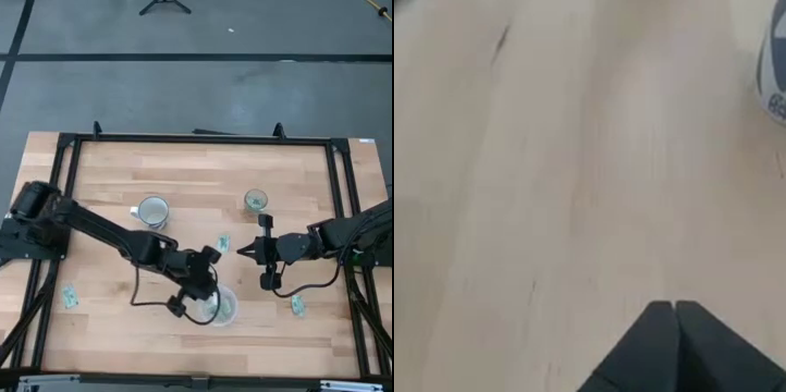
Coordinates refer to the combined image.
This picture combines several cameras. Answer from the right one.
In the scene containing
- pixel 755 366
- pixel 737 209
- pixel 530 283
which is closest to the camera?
pixel 755 366

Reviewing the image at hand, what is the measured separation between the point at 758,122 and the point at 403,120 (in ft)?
0.648

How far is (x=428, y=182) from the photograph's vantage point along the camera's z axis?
0.882ft

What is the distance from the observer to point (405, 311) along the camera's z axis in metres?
0.227

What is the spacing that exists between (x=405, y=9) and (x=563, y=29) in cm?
9.2

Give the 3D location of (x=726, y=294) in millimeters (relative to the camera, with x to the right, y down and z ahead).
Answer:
(64, 46, 258)

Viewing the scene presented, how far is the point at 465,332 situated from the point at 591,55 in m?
0.189

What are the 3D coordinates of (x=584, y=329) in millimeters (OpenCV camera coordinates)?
(-2, 56, 235)

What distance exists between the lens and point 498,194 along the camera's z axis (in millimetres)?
271

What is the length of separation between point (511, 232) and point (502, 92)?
3.59 inches

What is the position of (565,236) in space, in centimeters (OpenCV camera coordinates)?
(-1.1, 1.9, 26.3)

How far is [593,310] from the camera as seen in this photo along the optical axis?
24.1cm

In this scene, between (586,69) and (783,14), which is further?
(586,69)

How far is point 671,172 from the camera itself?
299 millimetres

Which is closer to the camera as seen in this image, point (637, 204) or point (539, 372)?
point (539, 372)

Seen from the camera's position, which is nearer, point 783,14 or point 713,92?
point 783,14

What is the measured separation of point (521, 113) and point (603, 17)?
0.107 m

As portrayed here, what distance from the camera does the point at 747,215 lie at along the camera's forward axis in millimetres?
290

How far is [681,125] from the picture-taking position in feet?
1.056

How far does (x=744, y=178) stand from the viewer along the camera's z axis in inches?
12.02

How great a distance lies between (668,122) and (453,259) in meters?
0.146

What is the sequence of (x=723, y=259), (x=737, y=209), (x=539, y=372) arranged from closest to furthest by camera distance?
(x=539, y=372)
(x=723, y=259)
(x=737, y=209)

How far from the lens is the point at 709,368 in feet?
0.249
